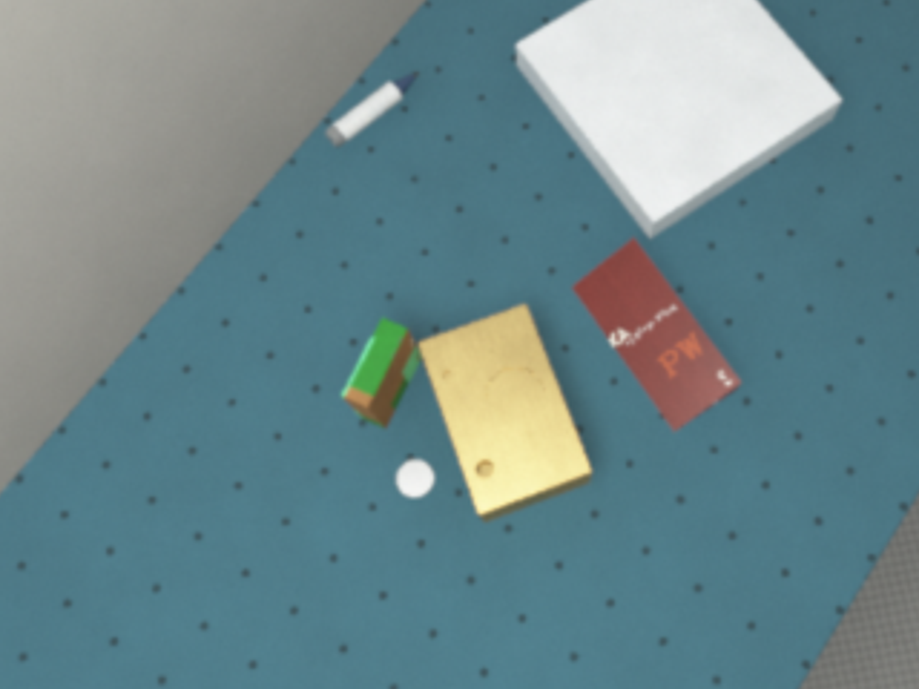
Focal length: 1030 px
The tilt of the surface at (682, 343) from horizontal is 23 degrees.
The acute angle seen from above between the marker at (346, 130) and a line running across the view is 40 degrees.
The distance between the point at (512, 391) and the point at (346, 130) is 24.8 cm.
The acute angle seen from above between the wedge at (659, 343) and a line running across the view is 58 degrees.
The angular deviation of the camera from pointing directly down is 17 degrees.
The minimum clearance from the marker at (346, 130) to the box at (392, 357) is 16.4 cm.
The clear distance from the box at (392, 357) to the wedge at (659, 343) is 12.0 cm.
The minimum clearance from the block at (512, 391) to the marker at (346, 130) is 18.1 cm.
